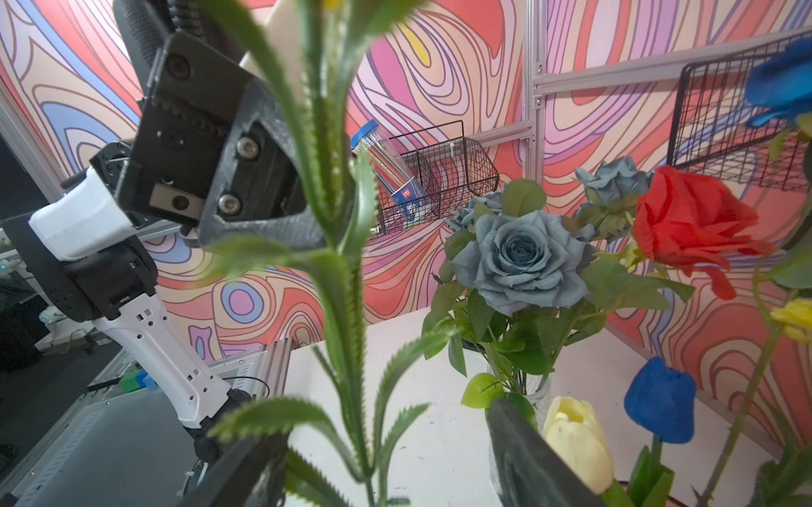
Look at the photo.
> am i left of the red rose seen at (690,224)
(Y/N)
Y
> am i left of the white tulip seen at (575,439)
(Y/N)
Y
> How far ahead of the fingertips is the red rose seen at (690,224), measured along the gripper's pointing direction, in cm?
10.7
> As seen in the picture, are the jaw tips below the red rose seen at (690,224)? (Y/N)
Y
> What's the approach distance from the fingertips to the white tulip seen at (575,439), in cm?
3.1
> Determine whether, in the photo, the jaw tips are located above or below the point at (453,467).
above
